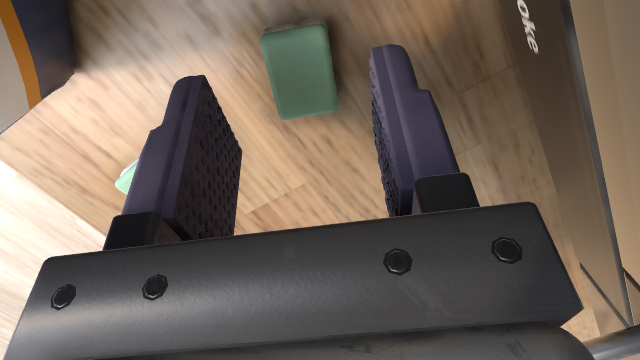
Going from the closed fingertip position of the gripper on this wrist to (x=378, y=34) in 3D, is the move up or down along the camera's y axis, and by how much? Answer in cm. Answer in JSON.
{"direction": "up", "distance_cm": 3.4}

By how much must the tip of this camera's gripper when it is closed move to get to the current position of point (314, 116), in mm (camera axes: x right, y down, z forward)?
(5, -4, 45)

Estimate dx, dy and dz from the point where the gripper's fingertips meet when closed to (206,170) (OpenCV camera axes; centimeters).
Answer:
(-2.5, 2.3, -2.1)

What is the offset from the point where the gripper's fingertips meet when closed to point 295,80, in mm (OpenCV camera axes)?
(-2, -14, 19)

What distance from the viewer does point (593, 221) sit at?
0.150 m

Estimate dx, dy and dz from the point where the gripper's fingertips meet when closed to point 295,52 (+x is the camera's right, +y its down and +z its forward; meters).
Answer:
(-0.002, -0.023, 0.012)

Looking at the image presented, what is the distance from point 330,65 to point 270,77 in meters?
0.024

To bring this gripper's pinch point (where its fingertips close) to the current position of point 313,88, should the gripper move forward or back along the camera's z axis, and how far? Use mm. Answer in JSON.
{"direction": "forward", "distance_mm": 21}

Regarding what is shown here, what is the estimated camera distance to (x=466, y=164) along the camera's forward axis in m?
0.192

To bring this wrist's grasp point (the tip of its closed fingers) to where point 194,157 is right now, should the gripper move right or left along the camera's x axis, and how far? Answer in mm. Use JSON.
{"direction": "left", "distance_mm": 26}

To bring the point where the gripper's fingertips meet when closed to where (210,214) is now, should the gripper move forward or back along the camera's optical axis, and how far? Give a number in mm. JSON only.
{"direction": "back", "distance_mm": 23}

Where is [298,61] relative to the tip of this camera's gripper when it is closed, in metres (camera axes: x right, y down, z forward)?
(-0.001, -0.020, 0.014)

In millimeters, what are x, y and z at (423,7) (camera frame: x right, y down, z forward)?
(41, -68, 147)

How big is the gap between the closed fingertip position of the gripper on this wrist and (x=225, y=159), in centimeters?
3.0

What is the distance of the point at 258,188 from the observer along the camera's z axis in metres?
0.197

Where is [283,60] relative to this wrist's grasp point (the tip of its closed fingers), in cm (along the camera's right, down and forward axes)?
(-0.6, -2.0, 1.4)

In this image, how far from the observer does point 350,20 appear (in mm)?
149

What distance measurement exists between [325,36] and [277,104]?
33 mm

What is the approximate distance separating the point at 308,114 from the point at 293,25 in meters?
0.035

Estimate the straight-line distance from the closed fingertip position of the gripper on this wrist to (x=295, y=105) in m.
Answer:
0.026
